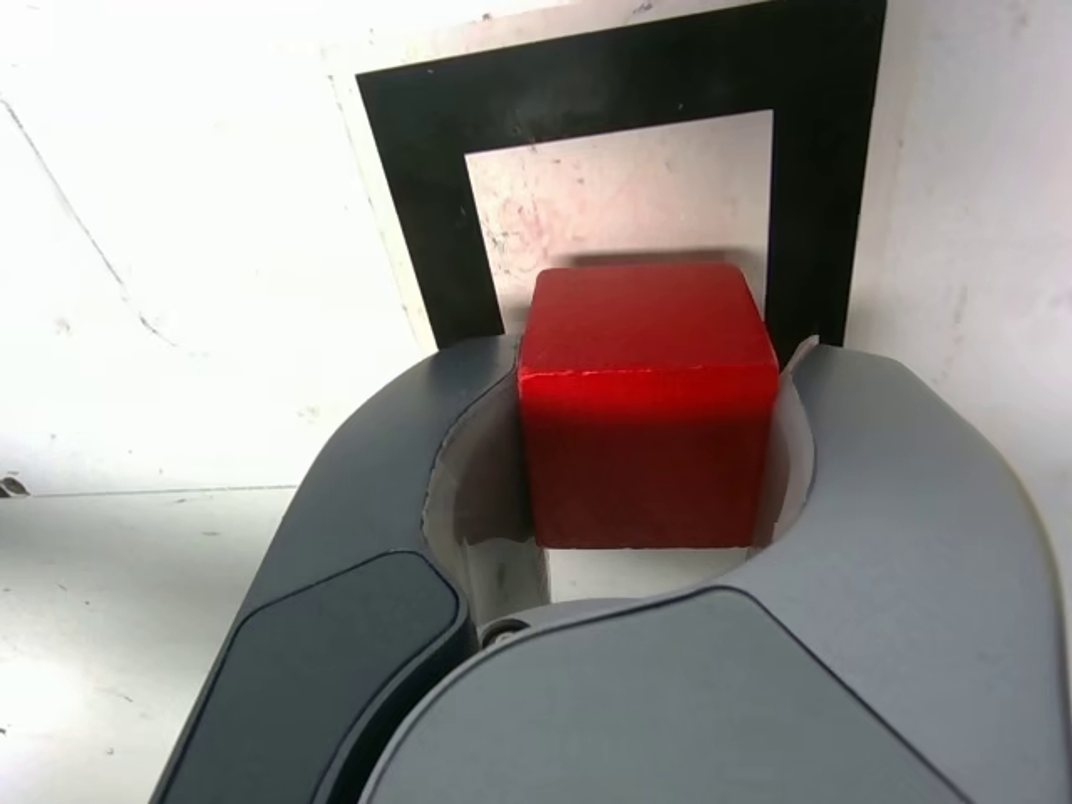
* **the red cube near x=649, y=369 width:** 1.5 inches
* **length (the red cube near x=649, y=369):** 2.1 inches
